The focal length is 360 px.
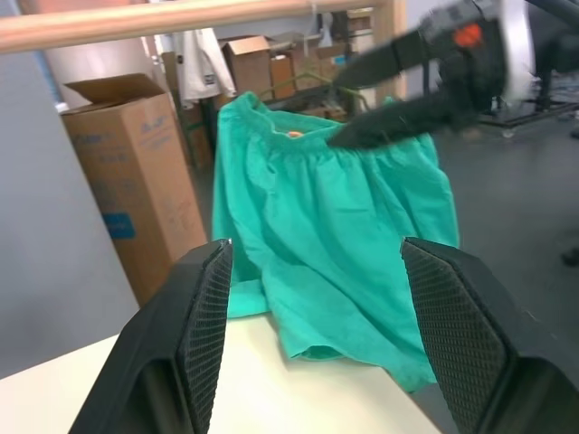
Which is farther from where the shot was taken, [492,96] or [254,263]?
[254,263]

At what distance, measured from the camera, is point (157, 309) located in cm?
7.0

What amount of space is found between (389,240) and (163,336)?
334mm

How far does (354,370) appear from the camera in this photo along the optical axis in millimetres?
301

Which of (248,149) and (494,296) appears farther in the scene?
(248,149)

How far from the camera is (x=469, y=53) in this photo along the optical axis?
188 mm

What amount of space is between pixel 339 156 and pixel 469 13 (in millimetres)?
207

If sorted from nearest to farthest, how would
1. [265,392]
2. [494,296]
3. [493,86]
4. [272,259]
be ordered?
1. [494,296]
2. [493,86]
3. [265,392]
4. [272,259]

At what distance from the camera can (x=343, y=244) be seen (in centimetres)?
38.5

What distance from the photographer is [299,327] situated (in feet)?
1.04

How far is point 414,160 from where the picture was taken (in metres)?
0.34

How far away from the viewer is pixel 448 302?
0.08 meters

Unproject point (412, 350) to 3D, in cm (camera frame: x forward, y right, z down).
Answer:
(35.2, 12.1, 13.0)

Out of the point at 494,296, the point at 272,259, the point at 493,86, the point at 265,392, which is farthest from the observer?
the point at 272,259

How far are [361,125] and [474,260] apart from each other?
0.527ft

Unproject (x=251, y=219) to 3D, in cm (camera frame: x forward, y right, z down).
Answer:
(46.2, -5.0, 0.0)

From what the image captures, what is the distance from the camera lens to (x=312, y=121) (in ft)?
1.40

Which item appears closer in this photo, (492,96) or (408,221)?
(492,96)

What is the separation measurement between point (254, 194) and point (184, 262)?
0.38 m

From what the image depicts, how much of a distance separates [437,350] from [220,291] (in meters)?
0.05

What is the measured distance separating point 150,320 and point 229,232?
41.8 centimetres

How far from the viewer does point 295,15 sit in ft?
1.10

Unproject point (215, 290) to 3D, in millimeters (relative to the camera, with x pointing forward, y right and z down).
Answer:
(85, -18, 17)
